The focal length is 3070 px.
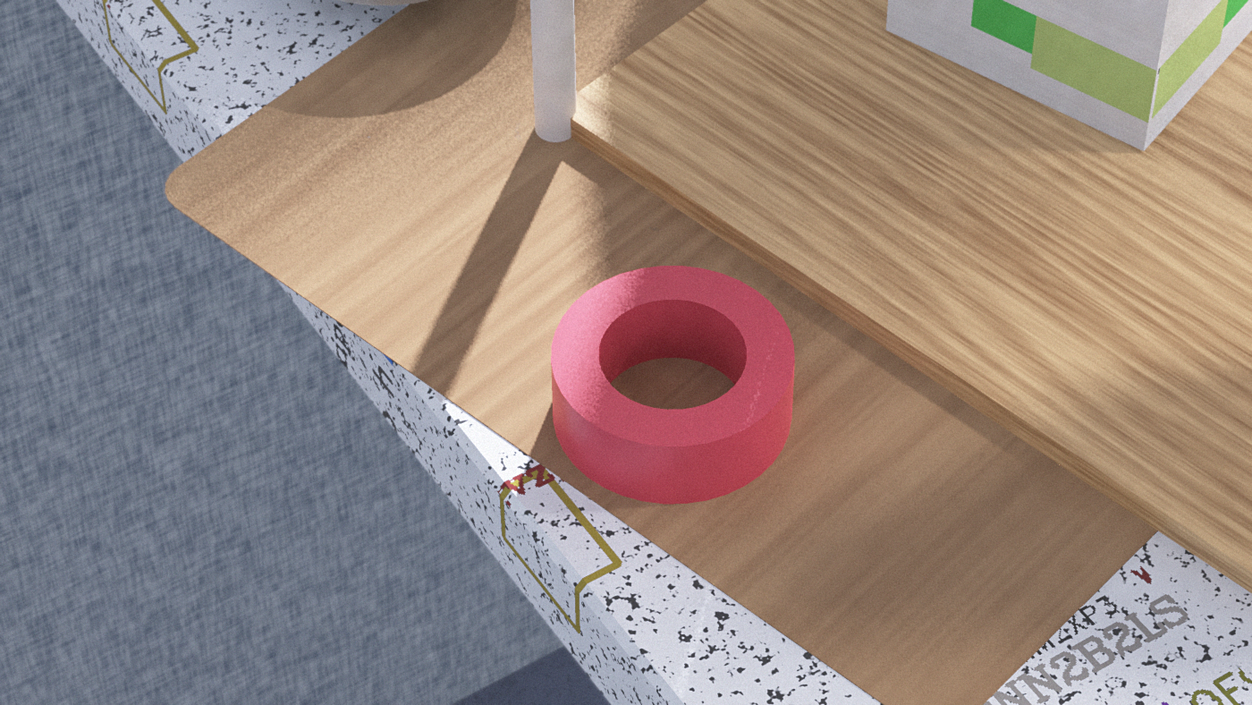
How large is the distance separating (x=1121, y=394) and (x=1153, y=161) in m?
0.074

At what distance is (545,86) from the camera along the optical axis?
719mm

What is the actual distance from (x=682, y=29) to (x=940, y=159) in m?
0.075

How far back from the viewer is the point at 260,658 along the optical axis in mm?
1616

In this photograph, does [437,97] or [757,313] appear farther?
[437,97]

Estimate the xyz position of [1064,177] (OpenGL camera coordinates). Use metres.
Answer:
(0.102, 0.041, -0.714)

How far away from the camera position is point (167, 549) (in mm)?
1514

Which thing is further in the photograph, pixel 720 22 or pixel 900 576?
pixel 720 22

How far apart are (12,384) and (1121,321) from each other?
2.603 ft

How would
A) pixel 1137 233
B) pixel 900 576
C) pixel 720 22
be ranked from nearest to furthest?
pixel 900 576
pixel 1137 233
pixel 720 22

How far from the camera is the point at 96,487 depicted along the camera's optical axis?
4.770 ft

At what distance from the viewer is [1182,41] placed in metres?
0.706

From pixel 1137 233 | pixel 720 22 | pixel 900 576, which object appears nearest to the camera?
pixel 900 576

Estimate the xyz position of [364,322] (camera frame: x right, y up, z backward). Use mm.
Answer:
(-59, 7, -693)

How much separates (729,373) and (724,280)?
2.1cm

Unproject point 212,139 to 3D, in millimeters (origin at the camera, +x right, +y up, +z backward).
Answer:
(-99, 51, -738)

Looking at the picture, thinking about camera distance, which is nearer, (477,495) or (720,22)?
(477,495)

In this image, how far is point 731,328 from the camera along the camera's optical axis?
668mm

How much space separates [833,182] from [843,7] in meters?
0.061

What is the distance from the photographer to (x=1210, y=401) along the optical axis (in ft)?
2.189

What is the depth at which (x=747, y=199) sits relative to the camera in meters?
0.710

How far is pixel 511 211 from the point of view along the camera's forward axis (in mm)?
716

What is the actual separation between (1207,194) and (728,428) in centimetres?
14.0
